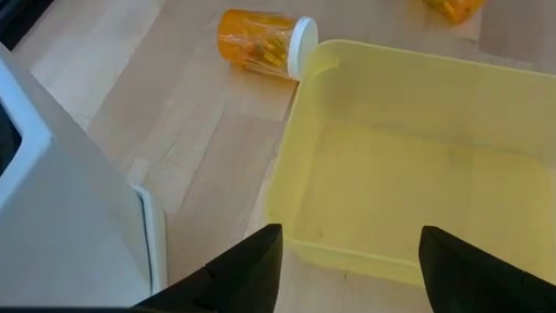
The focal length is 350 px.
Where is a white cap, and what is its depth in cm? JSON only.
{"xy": [303, 37], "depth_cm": 25.1}
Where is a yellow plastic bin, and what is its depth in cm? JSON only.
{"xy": [490, 152], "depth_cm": 25.8}
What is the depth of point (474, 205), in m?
0.239
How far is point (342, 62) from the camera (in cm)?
22.3
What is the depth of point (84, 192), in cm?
11.5
